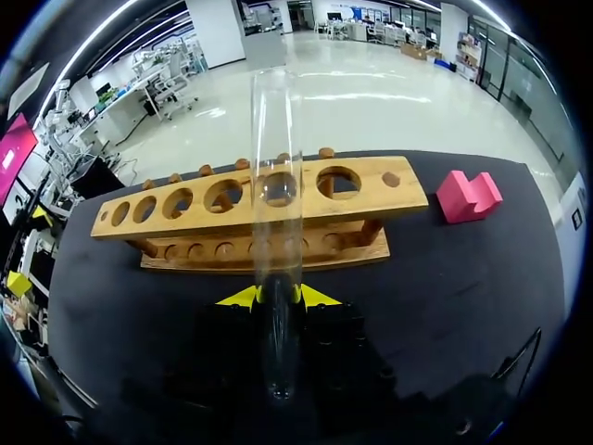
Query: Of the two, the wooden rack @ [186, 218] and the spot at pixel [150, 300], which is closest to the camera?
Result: wooden rack @ [186, 218]
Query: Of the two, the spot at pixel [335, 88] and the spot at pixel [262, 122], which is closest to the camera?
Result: spot at pixel [262, 122]
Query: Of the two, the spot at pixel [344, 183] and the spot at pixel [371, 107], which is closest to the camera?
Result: spot at pixel [344, 183]
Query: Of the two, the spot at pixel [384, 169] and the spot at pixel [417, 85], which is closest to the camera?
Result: spot at pixel [384, 169]
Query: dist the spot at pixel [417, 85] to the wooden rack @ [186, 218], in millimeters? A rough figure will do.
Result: 3499
